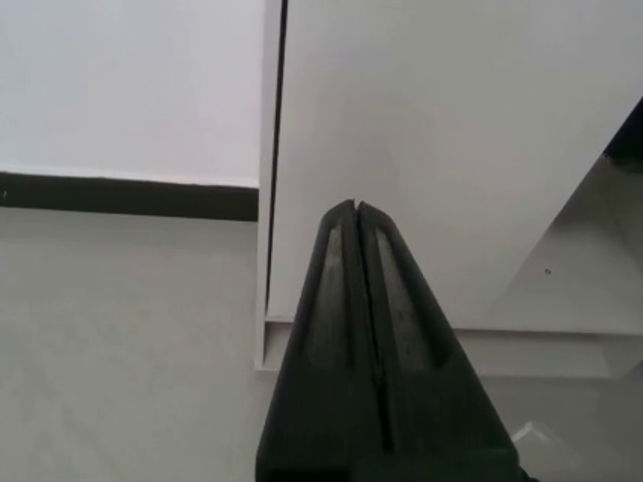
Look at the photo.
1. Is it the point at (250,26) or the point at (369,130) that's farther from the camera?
point at (250,26)
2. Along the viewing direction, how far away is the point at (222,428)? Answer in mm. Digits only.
614
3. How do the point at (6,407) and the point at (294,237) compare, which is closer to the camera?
point at (294,237)
